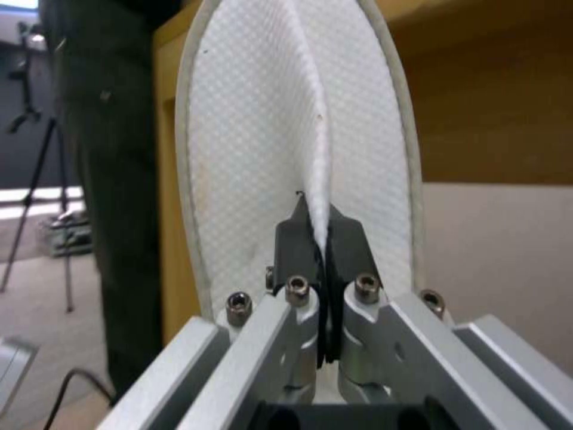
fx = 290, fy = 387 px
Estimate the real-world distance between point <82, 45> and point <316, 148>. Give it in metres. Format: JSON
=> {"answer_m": 0.512}
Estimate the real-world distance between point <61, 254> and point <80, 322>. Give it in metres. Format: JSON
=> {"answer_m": 1.110}
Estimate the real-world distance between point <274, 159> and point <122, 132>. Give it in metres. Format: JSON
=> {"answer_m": 0.458}
